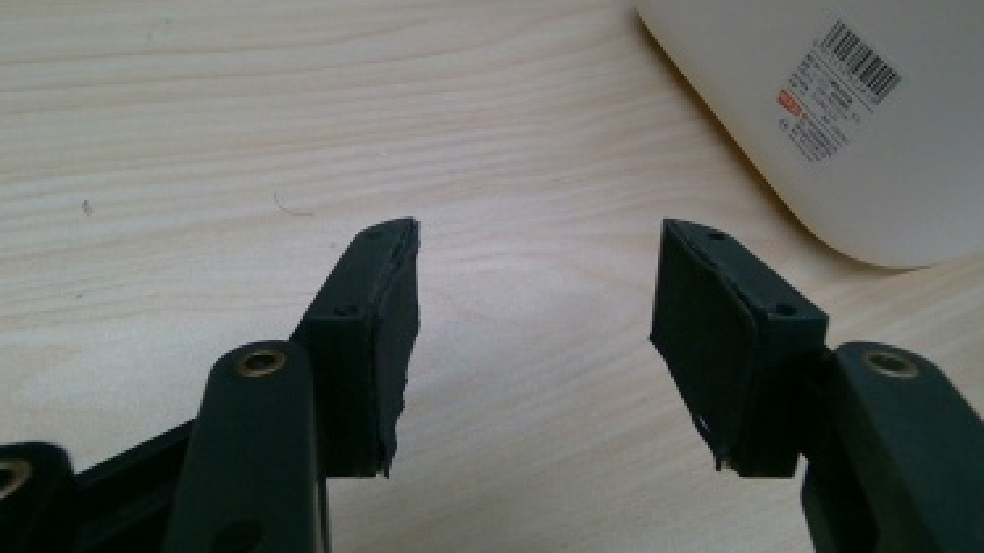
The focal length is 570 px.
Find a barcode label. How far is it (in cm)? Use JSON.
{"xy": [843, 43], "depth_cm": 15.2}
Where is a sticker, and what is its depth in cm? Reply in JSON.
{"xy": [843, 82], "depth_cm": 15.5}
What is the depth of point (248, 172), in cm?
17.5
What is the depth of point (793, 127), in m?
0.173
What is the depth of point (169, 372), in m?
0.137
